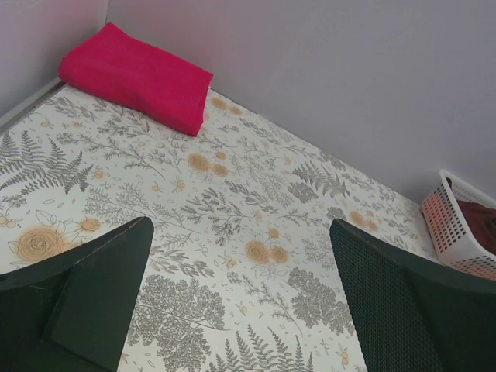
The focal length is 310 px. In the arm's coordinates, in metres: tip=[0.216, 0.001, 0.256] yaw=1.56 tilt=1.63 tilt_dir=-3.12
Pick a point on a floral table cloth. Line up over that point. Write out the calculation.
Floral table cloth: at (242, 294)
Going straight down, the gripper lands at: (127, 352)
Offset right in the image ≈ 0.128 m
Offset up in the image ≈ 0.089 m
Image right, in the arm's axes = (cos(yaw), sin(yaw)) = (cos(1.56), sin(1.56)) = (0.011, 1.000)
Image up, in the arm's axes = (-sin(yaw), cos(yaw)) = (-1.000, 0.011)
Move = offset right * image right + offset up * image up = 0.128 * (0.011, 1.000) + 0.089 * (-1.000, 0.011) = (-0.088, 0.129) m
Target = tip + move = (0.216, 0.001) + (-0.088, 0.129) = (0.128, 0.130) m
Distance to move = sqrt((-0.088)^2 + 0.129^2) = 0.156 m
Lined up already (within 0.02 m)? 0.156 >= 0.02, so no
